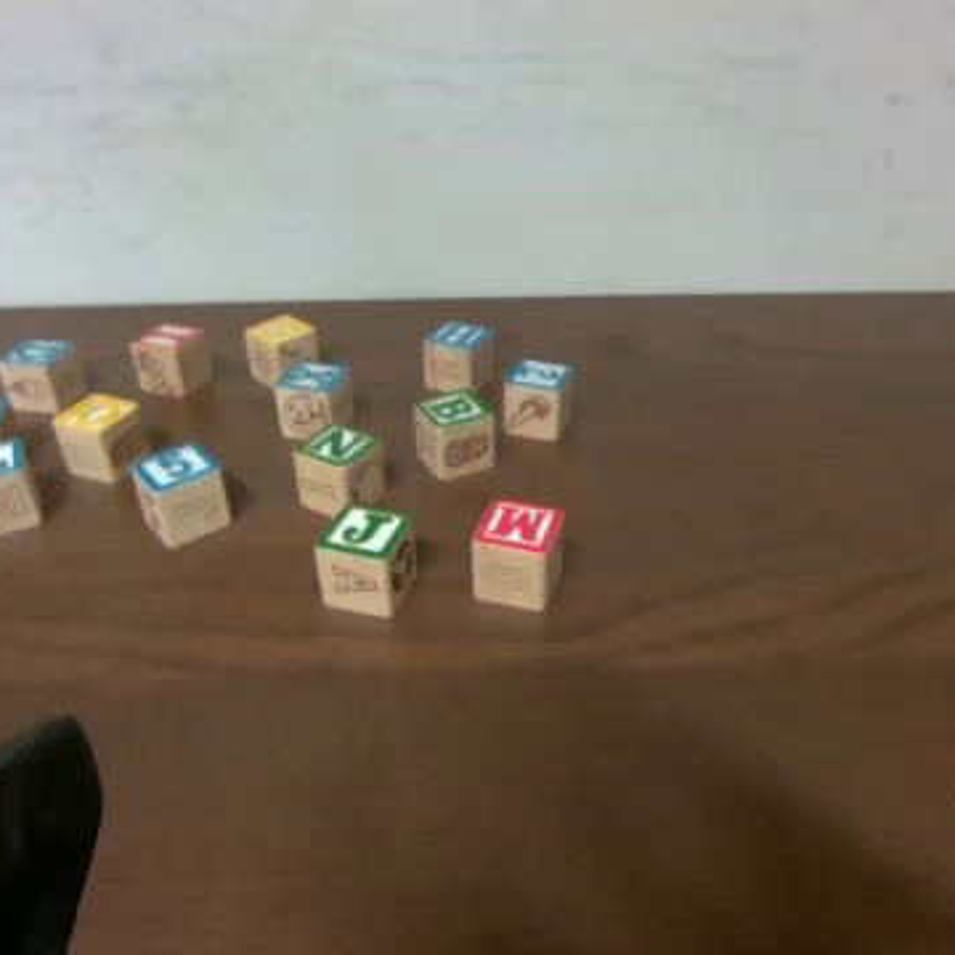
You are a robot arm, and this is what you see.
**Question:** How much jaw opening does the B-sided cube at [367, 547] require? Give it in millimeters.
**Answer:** 40 mm

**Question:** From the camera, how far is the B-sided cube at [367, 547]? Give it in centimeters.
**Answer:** 33 cm

